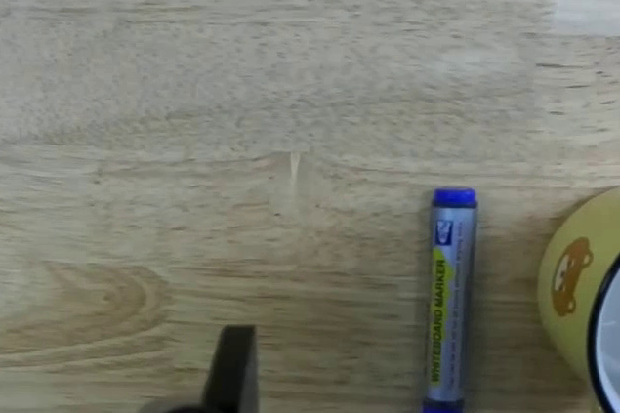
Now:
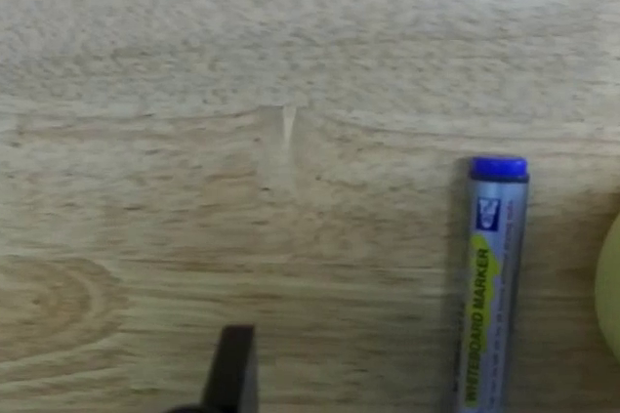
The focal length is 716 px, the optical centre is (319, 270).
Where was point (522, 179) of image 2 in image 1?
[471, 205]
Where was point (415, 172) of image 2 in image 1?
[392, 201]
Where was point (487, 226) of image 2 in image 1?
[443, 241]
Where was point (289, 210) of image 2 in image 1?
[295, 230]
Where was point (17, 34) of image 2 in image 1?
[99, 103]
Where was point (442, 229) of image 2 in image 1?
[414, 246]
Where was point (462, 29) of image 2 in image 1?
[425, 93]
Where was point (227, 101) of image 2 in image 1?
[249, 148]
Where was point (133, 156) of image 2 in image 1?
[179, 190]
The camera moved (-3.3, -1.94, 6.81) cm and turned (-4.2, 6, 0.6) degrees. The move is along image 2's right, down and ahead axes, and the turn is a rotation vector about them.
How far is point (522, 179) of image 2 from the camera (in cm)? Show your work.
Same point in image 1: (471, 205)
Lens distortion: small
With the camera's turn undone = (471, 205) rotated by (4.2, -6, -0.6) degrees = (394, 152)
Disparity in x = 394 - 522 = -128 px
Pixels from centre = 394 - 319 = 75 px
Depth = (focal length * move right - pixels from centre * move ahead) / disparity = (716 * (-3.3) - 75 * 6.81) / (-128) = (-2362.8 - 510.75) / (-128) = -2873.55 / (-128) = 22.4 cm
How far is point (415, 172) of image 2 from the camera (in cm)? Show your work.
Same point in image 1: (392, 201)
Lens distortion: small
With the camera's turn undone = (392, 201) rotated by (4.2, -6, -0.6) degrees = (316, 148)
Disparity in x = 316 - 415 = -99 px
Pixels from centre = 316 - 319 = -3 px
Depth = (focal length * move right - pixels from centre * move ahead) / disparity = (716 * (-3.3) - (-3) * 6.81) / (-99) = (-2362.8 - (-20.43)) / (-99) = -2342.37 / (-99) = 23.7 cm
